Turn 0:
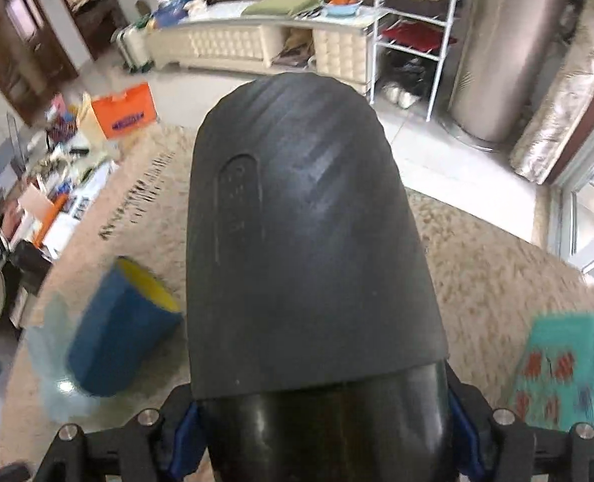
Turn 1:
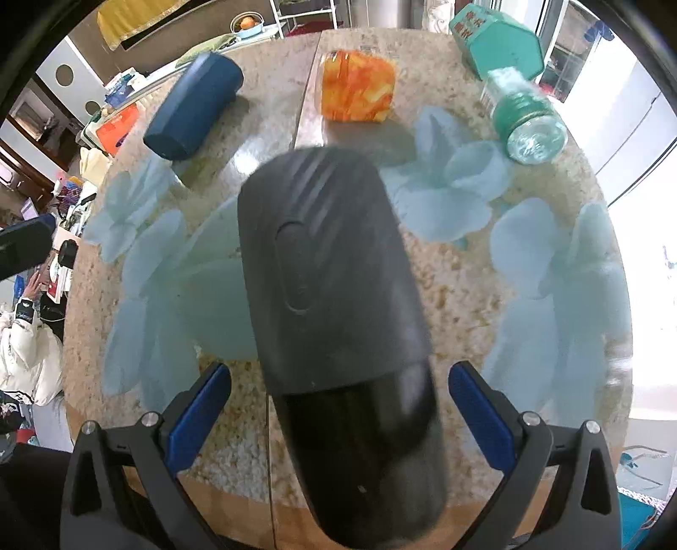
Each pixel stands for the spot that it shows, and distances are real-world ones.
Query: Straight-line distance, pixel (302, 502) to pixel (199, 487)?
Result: About 8.6 cm.
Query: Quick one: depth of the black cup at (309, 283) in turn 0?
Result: About 7.7 cm.
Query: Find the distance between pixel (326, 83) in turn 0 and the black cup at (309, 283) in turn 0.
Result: About 7.9 cm.
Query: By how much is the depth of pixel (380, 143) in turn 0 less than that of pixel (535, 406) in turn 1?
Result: 2.4 cm.
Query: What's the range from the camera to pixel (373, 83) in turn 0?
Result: About 144.9 cm.
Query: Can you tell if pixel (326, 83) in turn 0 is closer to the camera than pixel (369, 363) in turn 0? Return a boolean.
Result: False
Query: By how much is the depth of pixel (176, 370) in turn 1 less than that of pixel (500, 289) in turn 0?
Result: 11.9 cm.
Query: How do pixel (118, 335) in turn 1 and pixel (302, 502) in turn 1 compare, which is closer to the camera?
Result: Pixel (302, 502) in turn 1.
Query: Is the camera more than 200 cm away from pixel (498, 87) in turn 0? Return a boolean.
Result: False
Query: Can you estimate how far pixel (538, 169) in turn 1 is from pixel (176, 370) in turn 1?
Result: About 36.4 cm.
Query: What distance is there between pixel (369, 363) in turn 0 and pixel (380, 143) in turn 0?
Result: About 7.6 cm.
